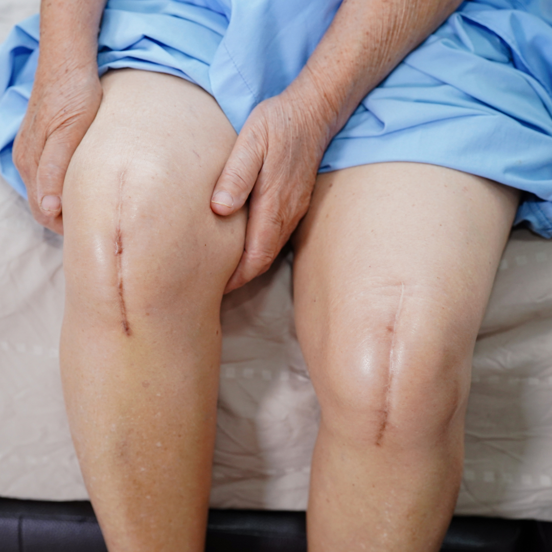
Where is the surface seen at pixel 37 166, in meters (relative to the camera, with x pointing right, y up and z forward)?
(-0.31, 0.14, 0.69)

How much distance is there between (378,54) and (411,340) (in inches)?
15.3

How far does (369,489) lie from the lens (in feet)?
1.88

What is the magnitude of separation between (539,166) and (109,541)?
2.34 feet

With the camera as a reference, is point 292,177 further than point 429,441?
Yes

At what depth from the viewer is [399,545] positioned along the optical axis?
58 cm

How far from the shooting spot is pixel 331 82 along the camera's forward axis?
2.23 feet

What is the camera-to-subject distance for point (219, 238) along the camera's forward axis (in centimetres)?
60

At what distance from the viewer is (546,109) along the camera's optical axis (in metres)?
0.71

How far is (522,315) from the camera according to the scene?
748 millimetres

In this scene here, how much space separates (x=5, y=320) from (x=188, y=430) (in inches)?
14.1

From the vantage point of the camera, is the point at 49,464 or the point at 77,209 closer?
the point at 77,209

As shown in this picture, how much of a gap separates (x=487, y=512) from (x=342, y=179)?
1.79 feet

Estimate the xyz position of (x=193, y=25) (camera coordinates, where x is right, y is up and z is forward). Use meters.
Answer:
(-0.11, 0.34, 0.71)

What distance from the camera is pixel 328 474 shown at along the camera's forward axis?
61cm

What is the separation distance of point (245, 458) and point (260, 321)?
0.21 meters

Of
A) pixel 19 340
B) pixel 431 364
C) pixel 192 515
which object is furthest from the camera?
pixel 19 340

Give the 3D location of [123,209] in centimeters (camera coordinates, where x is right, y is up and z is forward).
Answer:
(-16, 7, 55)

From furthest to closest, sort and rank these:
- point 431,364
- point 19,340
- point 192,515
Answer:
point 19,340 → point 192,515 → point 431,364

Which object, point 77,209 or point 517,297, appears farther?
point 517,297

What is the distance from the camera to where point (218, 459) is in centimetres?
79

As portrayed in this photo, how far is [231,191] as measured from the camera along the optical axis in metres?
0.59

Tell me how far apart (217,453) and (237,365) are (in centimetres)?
14
